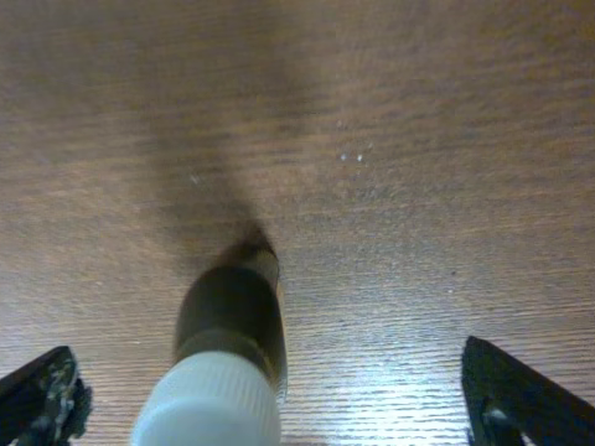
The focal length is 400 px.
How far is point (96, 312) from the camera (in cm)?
19.0
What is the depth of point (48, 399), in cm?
8.4
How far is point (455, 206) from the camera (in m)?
0.17
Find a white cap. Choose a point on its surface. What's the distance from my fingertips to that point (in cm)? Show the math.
Where the fingertips would meet: pixel (252, 369), depth ≈ 9.5 cm
White cap: pixel (211, 408), depth ≈ 7.4 cm
Forward = object depth - fingertip depth = 7.4 - 9.5 = -2.1 cm
Right of the fingertips ≈ -0.7 cm
Down from the fingertips ≈ -0.1 cm
Distance = sqrt(forward^2 + right^2 + down^2) = sqrt((-2.1)^2 + (-0.7)^2 + (-0.1)^2) = 2.2 cm
